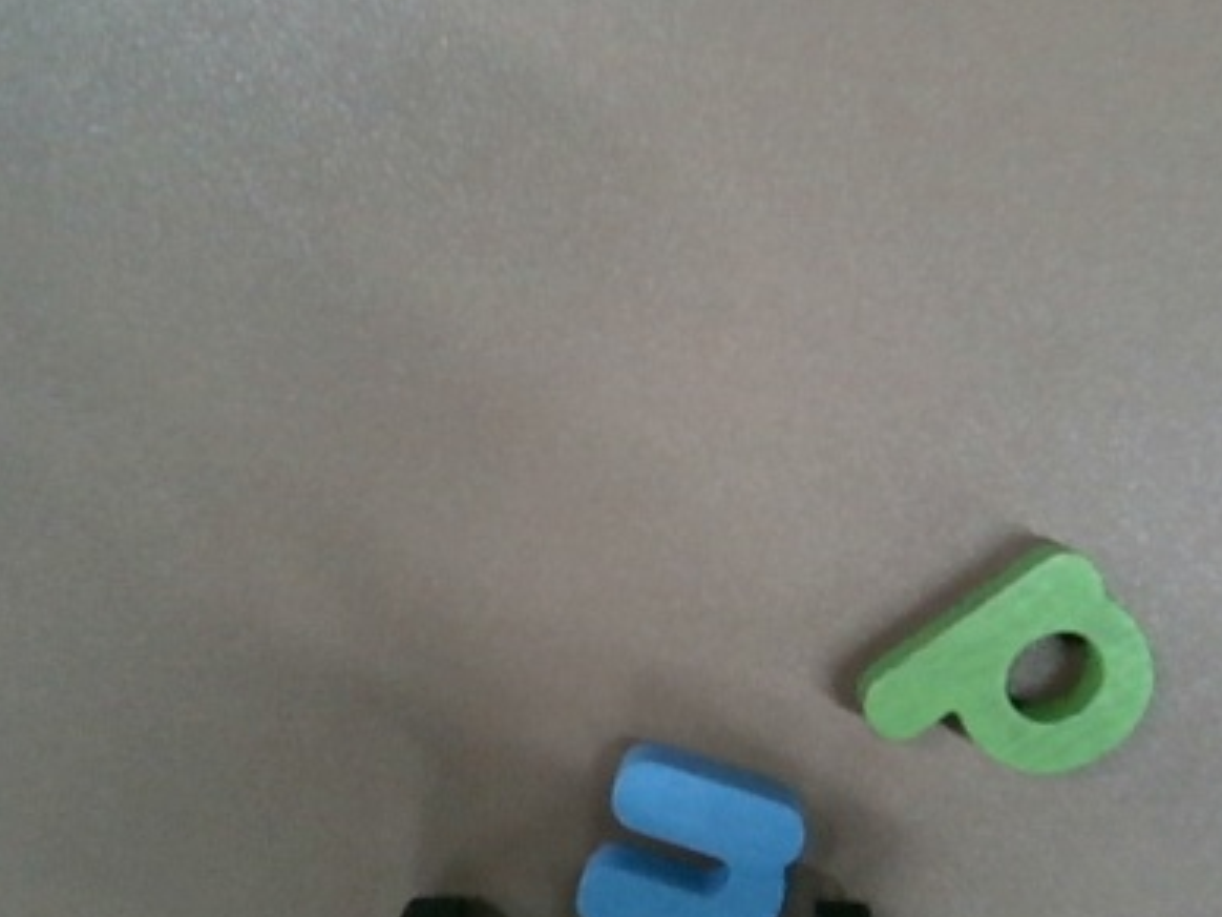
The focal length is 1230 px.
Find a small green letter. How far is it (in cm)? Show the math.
Location: (949, 669)
Endpoints: (954, 605), (1070, 767)
Size in the image = √((1070 - 954)² + (767 - 605)²) = 199 px
True size ≈ 2.4 cm
Distance from the camera = focal length · true size / size in the image = 1230 · 2.4 / 199 = 14.8 cm
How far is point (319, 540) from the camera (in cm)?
14.2
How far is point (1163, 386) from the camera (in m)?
0.14
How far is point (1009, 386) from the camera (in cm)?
14.0
